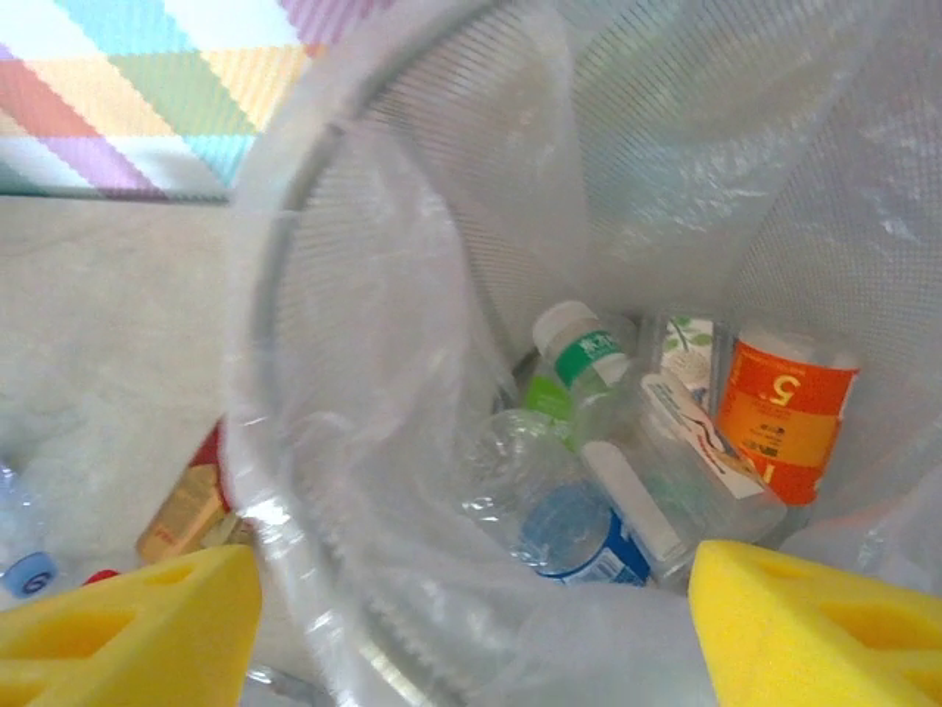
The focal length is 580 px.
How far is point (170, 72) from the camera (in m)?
0.447
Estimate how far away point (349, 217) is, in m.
0.194
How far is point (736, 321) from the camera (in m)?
0.354
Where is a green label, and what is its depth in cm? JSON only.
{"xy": [596, 345], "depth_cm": 33.9}
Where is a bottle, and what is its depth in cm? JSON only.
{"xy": [532, 494], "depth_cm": 31.8}
